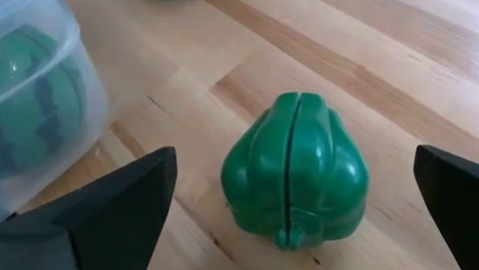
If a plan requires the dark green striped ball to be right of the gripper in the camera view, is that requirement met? no
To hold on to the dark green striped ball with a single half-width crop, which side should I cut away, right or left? right
